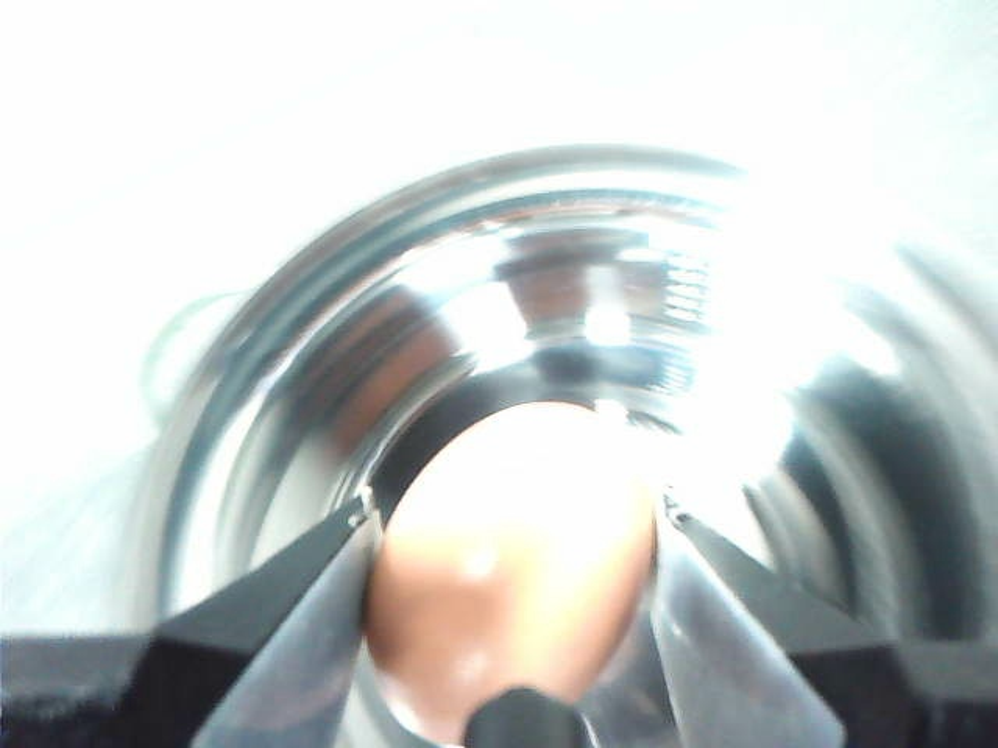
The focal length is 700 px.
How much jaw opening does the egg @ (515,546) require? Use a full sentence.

The egg @ (515,546) measures 4.1 cm across.

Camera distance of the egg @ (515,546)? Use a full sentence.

The egg @ (515,546) has a depth from the camera of 10.3 cm.

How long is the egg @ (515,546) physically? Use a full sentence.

Taking its longest dimension, the egg @ (515,546) measures about 5.8 cm.

